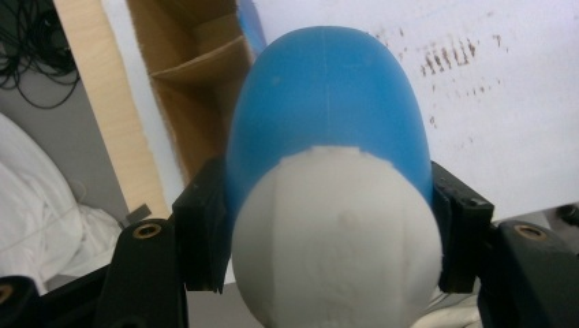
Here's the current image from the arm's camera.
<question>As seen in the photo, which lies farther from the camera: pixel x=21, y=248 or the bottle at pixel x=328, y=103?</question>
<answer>pixel x=21, y=248</answer>
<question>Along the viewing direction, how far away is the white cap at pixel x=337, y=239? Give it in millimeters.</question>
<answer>57 mm</answer>
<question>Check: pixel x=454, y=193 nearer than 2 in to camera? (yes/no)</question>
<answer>no</answer>
